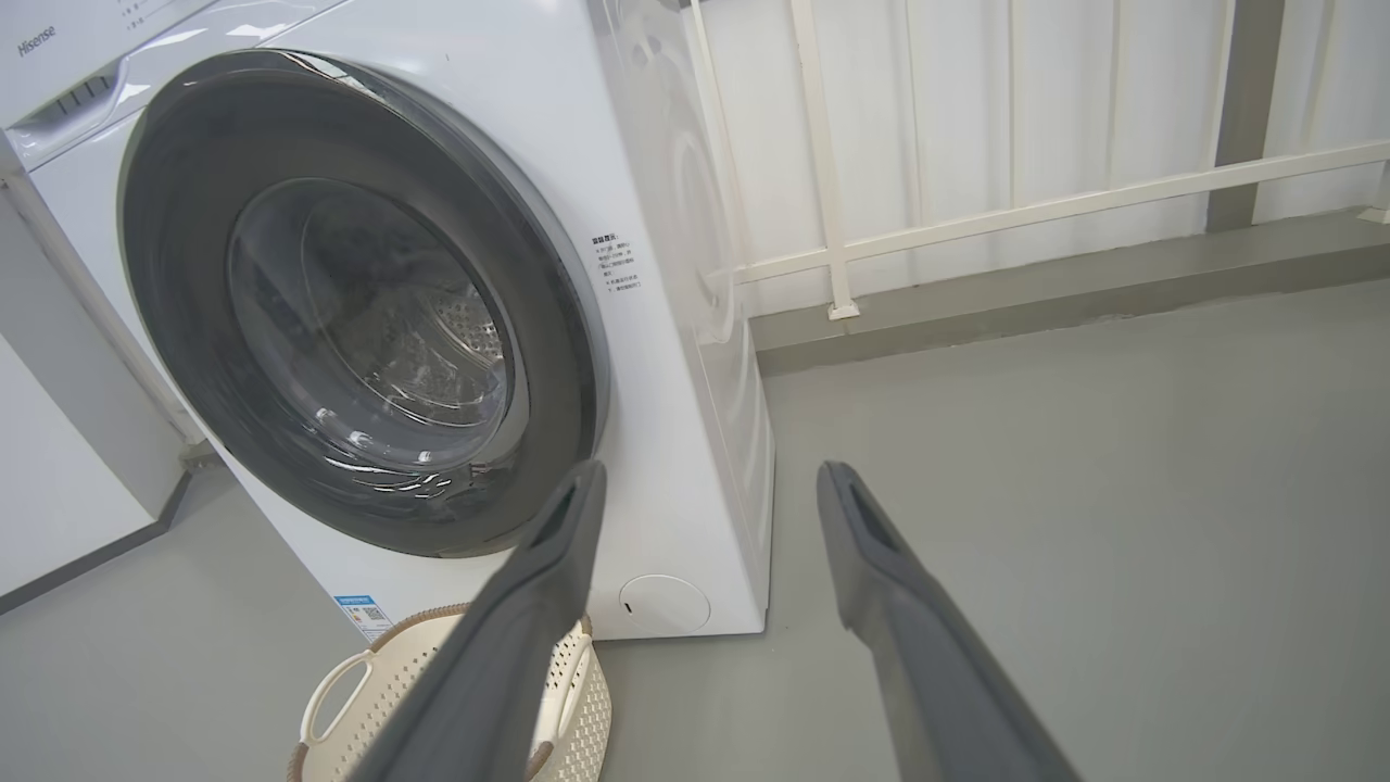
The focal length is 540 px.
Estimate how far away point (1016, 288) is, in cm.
113.6
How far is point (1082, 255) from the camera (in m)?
1.17
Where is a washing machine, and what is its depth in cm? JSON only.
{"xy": [378, 191], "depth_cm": 41.6}
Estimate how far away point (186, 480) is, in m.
1.54
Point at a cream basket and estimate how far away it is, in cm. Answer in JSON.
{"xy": [567, 745], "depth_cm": 45.4}
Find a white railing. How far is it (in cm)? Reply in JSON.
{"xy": [1281, 166], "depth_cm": 95.7}
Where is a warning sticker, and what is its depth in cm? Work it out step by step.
Position in the image: (610, 248)
Edges: (608, 234), (624, 290)
Span in pixels = √((624 - 608)² + (290 - 234)²) = 58 px
Physical span ≈ 4.5 cm
Distance = focal length · physical span / span in pixels = 540 · 4.5 / 58 = 41.9 cm
